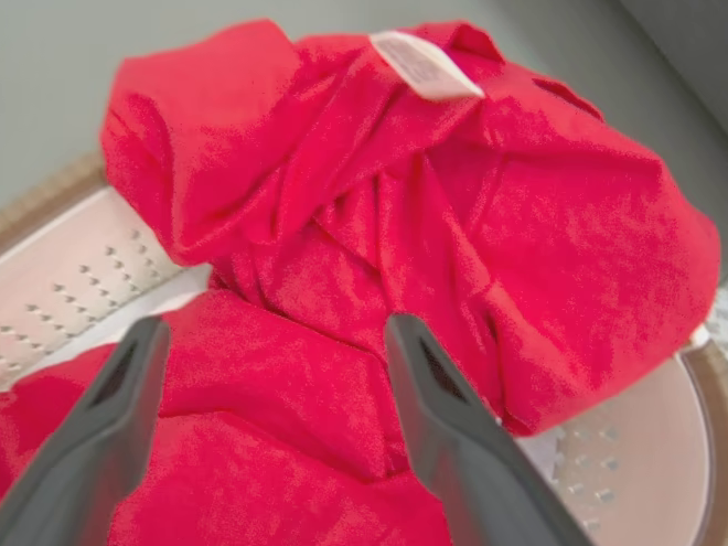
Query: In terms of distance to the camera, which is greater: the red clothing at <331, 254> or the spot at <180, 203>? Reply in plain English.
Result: Checking the red clothing at <331, 254> against the spot at <180, 203>, the farther from the camera turns out to be the red clothing at <331, 254>.
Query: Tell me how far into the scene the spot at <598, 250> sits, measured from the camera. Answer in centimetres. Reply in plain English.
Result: The spot at <598, 250> is at a depth of 20.2 centimetres.
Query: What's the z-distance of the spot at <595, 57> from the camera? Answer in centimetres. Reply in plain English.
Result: The spot at <595, 57> is at a depth of 42.7 centimetres.
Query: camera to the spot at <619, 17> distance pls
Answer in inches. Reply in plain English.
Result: The range from the camera to the spot at <619, 17> is 17.4 inches.
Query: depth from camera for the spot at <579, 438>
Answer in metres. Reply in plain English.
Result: The spot at <579, 438> lies at roughly 0.263 metres from the camera.
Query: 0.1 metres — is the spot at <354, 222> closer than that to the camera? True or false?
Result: false
